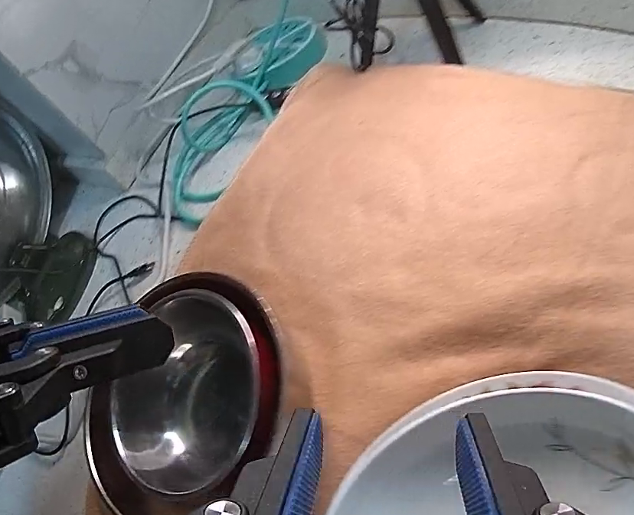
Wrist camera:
> How far is the surface at 21,404 from the tan towel near 536,249? (Unit: m) Leave out the unit.
0.253
> How far is the surface at 10,399 from the surface at 533,455? (Unit: m) Leave out the unit.
0.193
> How far is the surface at 580,123 from the surface at 534,70? (Unit: m) Leave out the unit.
0.119
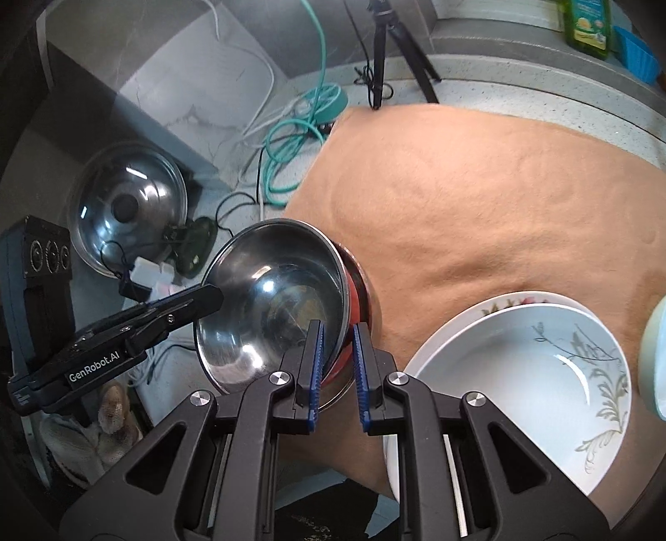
> How far is the leaf-patterned white plate near 541,374 from the white dish near 520,374? (Unit: m) Leave out the unit.
0.018
> How far is the towel near 478,195 from the surface at 386,157? (Unit: m) Leave out the unit.
0.119
> How far is the surface at 423,224 from the surface at 218,198? (Unit: m) Leave out the unit.
0.438
